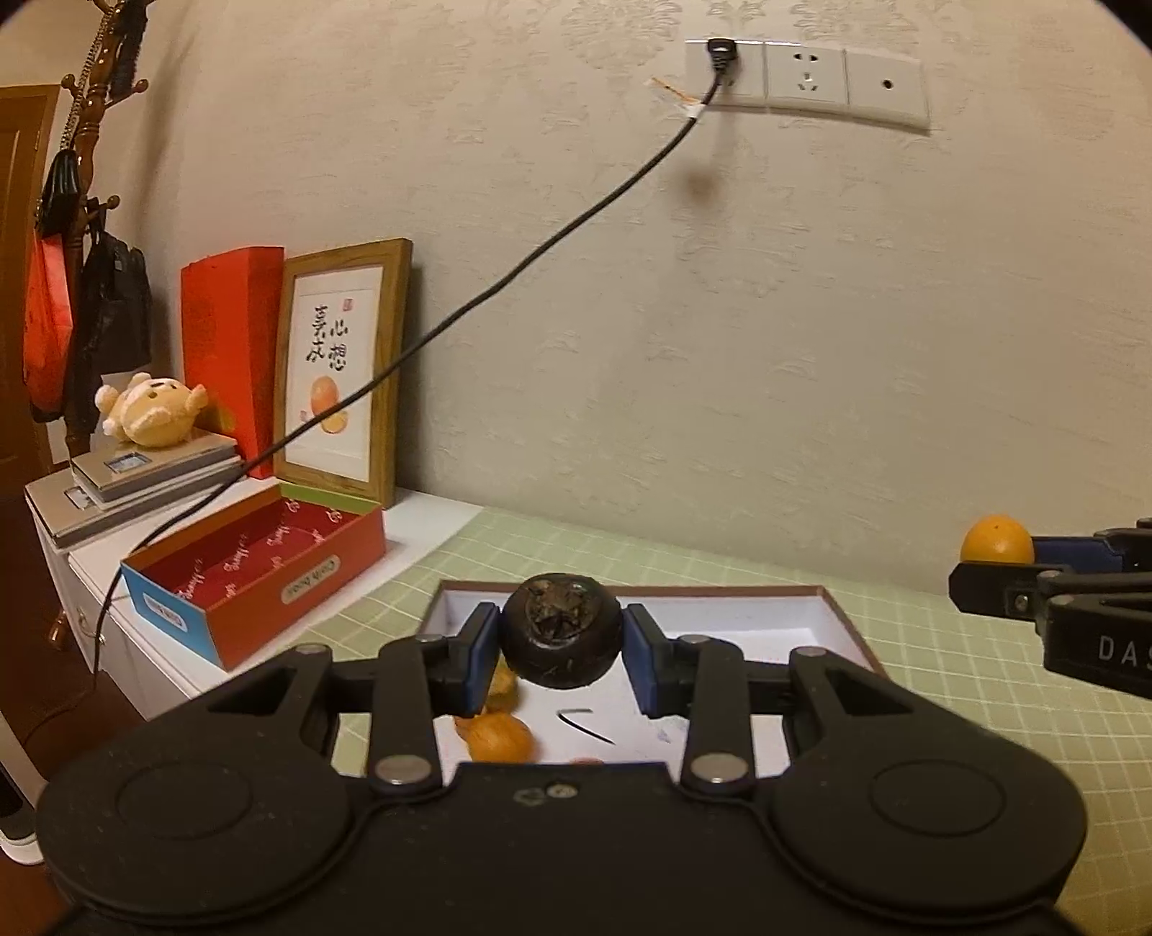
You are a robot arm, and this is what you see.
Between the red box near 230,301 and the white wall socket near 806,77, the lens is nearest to the white wall socket.
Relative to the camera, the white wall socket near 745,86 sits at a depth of 41.2 centimetres.
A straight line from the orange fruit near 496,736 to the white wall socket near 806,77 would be 63.5 centimetres long.
